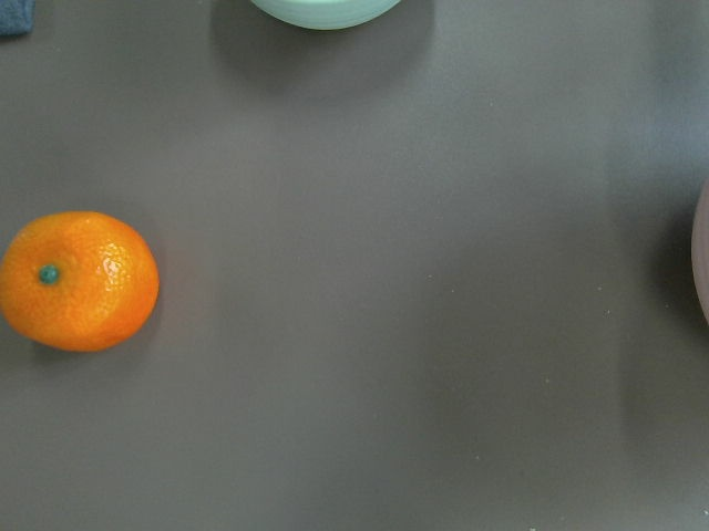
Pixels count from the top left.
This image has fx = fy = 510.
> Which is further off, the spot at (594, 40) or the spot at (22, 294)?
The spot at (594, 40)
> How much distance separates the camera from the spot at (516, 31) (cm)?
About 30.4 cm
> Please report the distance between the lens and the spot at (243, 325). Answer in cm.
About 28.5 cm
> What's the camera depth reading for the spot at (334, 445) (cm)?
About 27.2 cm
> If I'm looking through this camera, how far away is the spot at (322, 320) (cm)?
About 28.3 cm
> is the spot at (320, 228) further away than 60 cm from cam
No
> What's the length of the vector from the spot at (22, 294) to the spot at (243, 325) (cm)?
About 10.6 cm
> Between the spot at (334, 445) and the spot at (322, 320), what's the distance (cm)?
About 6.6 cm
